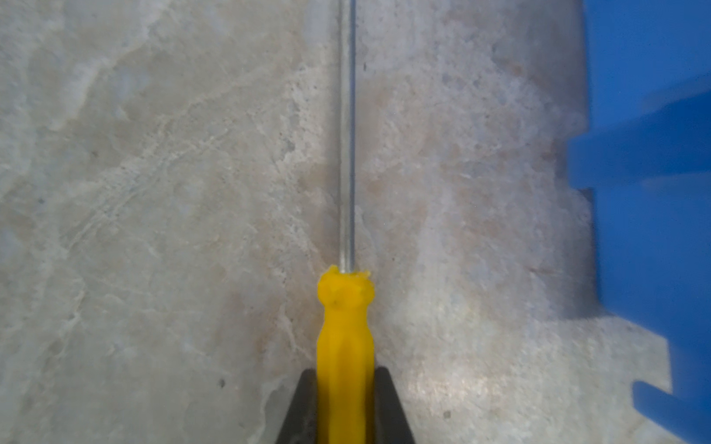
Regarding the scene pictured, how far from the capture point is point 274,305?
0.10 metres

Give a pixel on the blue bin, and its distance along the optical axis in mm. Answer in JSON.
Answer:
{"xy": [677, 177], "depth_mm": 73}

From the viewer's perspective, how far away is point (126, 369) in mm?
92

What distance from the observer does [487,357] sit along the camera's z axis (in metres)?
0.11

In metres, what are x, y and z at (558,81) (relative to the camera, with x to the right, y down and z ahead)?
(0.070, -0.046, 0.103)

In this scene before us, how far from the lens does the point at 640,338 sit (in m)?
0.11

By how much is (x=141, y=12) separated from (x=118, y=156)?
4.3 centimetres

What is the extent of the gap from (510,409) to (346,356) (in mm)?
68

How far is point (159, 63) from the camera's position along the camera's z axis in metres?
0.09

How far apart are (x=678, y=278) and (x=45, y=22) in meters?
0.19

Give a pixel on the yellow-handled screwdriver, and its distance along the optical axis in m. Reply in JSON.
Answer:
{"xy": [345, 334], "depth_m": 0.086}

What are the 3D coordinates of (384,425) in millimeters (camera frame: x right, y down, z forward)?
(7, 44, 69)

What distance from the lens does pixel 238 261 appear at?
95mm

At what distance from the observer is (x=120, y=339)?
0.09 m

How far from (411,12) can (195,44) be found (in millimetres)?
72

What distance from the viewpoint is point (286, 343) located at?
9.8 cm
